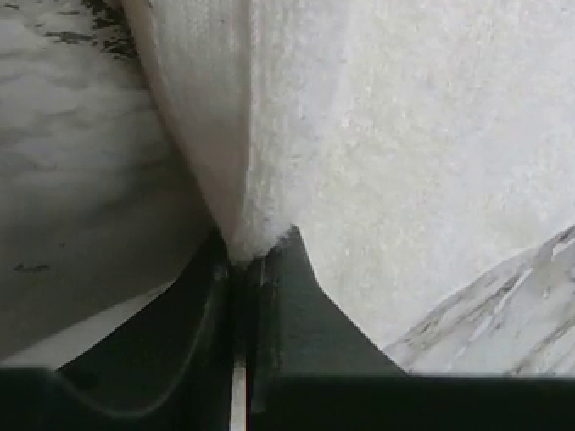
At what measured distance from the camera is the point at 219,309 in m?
0.099

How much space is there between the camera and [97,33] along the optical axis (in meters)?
0.107

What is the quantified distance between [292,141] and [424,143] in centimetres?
4.6

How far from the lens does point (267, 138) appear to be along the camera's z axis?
0.431 ft

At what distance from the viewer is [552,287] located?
301mm

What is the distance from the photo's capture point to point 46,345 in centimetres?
13.8

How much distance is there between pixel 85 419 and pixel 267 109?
0.093 metres

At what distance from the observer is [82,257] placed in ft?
0.429

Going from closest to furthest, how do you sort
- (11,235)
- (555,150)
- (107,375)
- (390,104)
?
(107,375)
(11,235)
(390,104)
(555,150)

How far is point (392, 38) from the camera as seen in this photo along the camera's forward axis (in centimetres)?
14.4

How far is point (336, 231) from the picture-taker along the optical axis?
165mm

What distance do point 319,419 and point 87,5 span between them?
0.280ft

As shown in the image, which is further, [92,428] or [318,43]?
[318,43]

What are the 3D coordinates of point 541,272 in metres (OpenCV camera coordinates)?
(0.097, 0.021, 0.283)

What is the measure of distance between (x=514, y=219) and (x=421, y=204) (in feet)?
0.178

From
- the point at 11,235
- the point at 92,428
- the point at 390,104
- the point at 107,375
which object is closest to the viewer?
the point at 92,428

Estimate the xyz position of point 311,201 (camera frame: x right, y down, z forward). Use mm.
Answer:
(5, -3, 152)

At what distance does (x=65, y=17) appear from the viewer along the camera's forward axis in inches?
4.02

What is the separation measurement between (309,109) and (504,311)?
0.172m

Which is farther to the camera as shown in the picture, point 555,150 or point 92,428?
point 555,150

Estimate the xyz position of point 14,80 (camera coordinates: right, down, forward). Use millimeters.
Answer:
(-39, -19, 103)

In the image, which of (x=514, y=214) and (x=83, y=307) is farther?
(x=514, y=214)

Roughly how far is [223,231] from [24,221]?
0.112 feet
